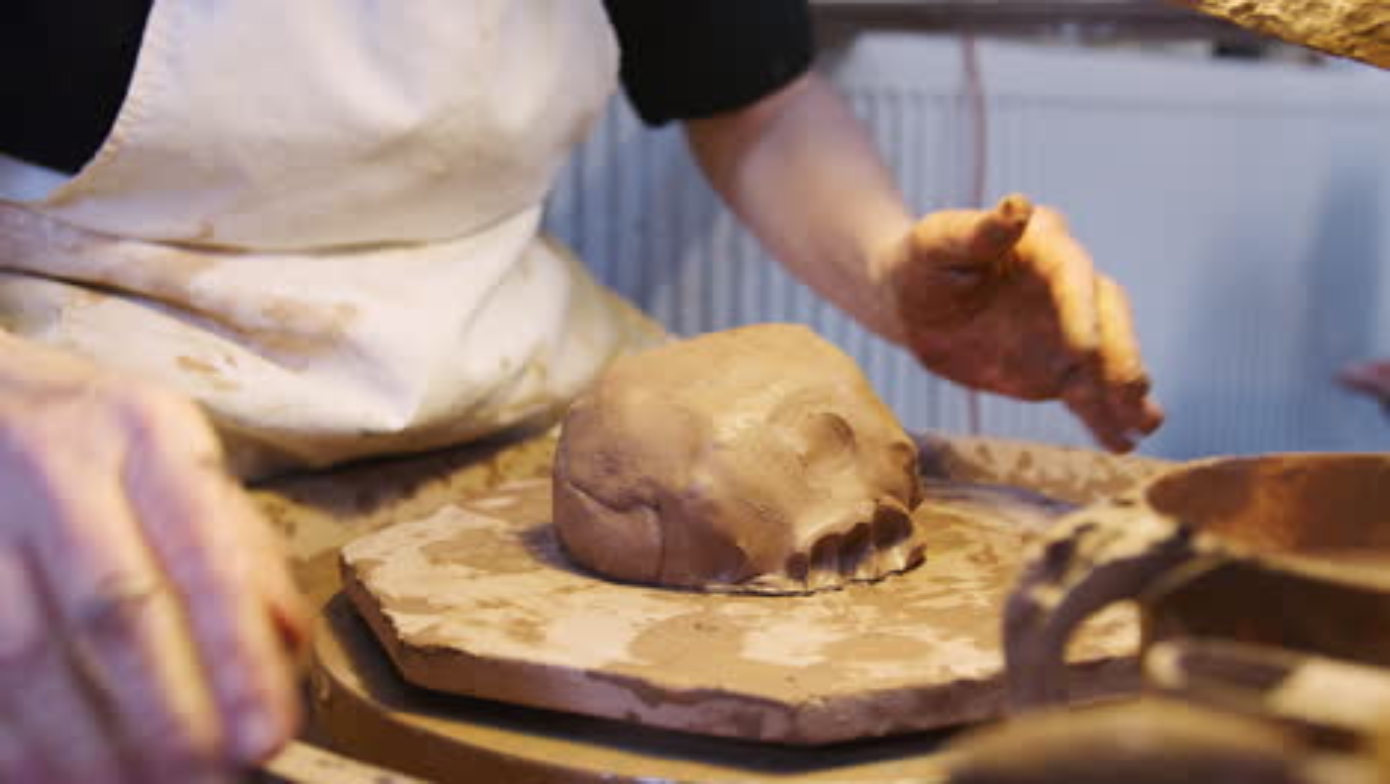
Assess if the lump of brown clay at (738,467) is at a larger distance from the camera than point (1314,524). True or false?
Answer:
True
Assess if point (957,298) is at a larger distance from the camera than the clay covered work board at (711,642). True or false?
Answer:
True
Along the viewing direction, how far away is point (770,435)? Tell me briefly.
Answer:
The range from the camera to point (770,435) is 108.2 cm.
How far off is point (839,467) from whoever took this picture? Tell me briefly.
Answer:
The estimated depth of point (839,467) from the camera is 109.8 cm.
